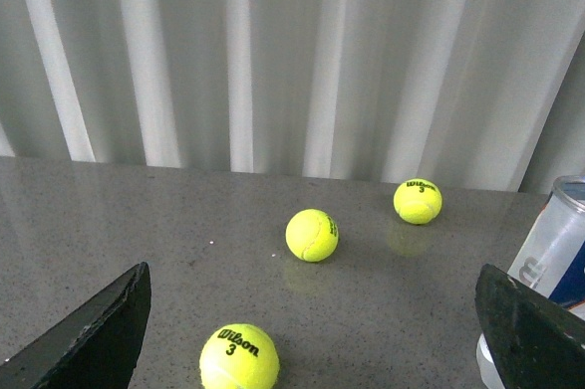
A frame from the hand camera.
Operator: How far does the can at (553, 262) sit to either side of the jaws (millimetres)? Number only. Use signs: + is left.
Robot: -203
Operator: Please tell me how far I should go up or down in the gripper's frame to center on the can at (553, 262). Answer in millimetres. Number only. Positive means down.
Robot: 122
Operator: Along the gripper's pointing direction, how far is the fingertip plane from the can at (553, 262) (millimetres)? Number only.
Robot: 155
